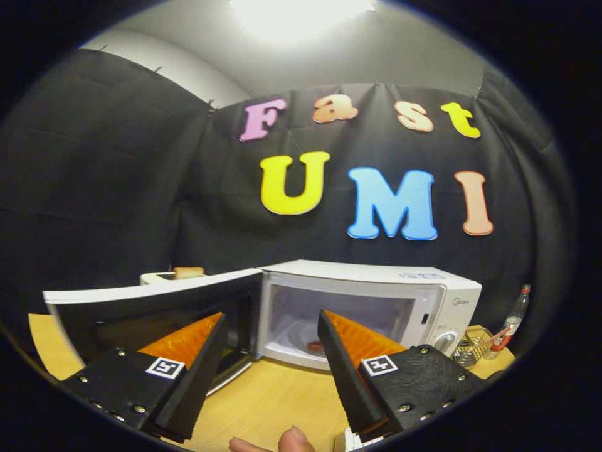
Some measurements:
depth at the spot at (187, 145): 99.4cm
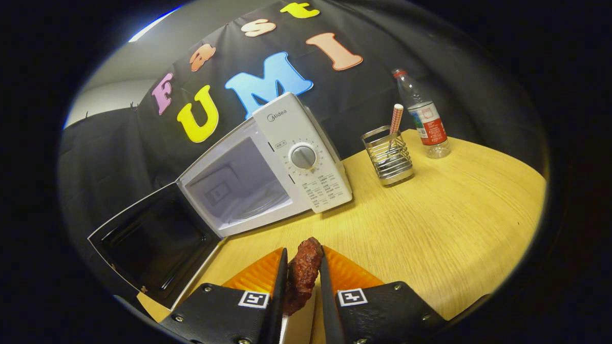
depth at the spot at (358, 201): 27.5cm
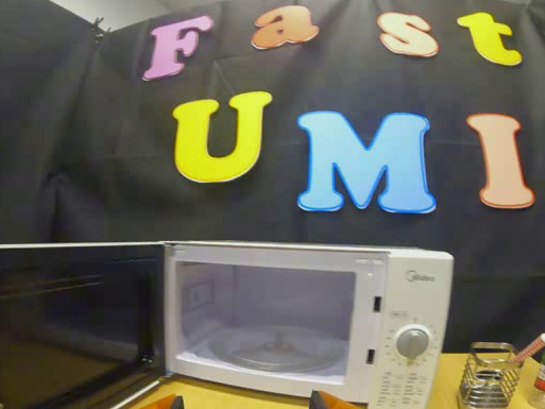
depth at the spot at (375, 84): 90.9cm
